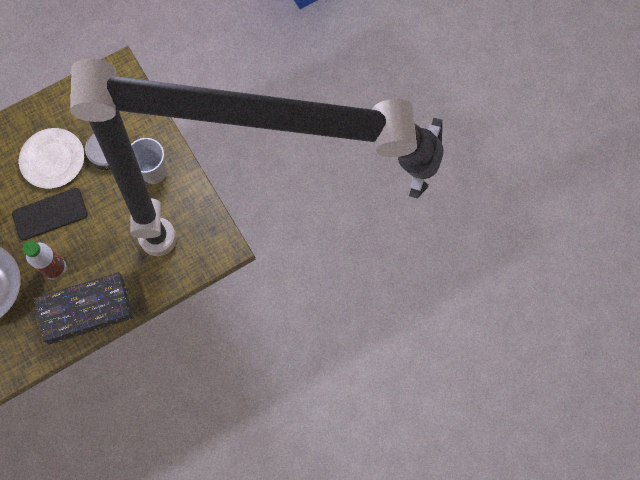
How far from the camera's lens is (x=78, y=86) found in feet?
3.509

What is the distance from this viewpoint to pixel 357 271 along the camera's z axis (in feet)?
8.542

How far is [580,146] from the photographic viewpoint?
2729 millimetres

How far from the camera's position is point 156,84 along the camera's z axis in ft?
3.594

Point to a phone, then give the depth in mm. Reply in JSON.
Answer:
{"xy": [49, 214], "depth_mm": 1736}

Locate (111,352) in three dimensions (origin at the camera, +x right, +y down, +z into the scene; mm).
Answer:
(-642, 346, 2529)

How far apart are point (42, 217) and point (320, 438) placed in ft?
3.696

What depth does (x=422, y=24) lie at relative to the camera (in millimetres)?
2867

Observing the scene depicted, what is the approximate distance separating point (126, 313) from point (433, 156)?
2.364 feet

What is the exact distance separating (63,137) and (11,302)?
1.237ft

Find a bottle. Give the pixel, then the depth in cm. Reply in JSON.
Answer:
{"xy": [44, 260], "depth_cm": 159.9}

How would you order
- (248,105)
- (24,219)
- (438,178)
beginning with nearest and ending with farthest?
(248,105) < (24,219) < (438,178)

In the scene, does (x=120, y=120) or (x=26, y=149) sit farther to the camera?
(x=26, y=149)

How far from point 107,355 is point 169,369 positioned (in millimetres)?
198

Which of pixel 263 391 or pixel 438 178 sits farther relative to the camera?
pixel 438 178

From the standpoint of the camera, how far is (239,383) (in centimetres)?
250.0

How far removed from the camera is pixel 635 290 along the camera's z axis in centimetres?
258.4

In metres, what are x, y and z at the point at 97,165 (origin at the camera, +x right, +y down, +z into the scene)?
(-0.474, -0.159, 1.749)

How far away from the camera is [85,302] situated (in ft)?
5.415
